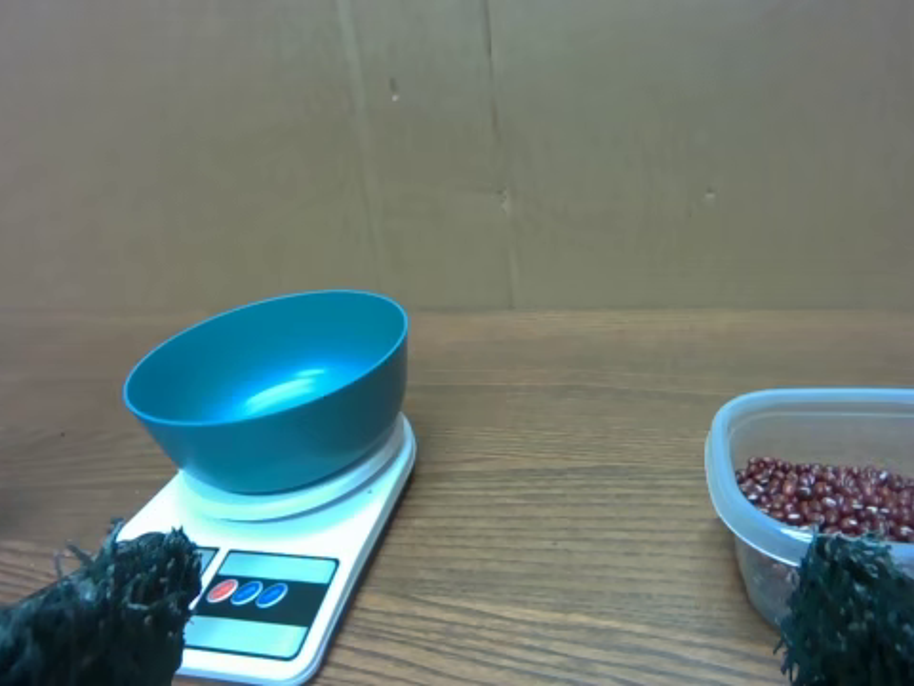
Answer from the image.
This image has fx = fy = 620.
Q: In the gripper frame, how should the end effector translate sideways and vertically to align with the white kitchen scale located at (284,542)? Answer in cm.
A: left by 12.0 cm, down by 16.9 cm
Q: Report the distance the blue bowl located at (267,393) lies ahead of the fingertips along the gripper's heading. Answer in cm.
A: 31.1 cm
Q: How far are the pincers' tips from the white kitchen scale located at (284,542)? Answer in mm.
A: 280 mm
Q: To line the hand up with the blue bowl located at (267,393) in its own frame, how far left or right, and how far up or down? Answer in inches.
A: left by 6.7 in, down by 5.7 in
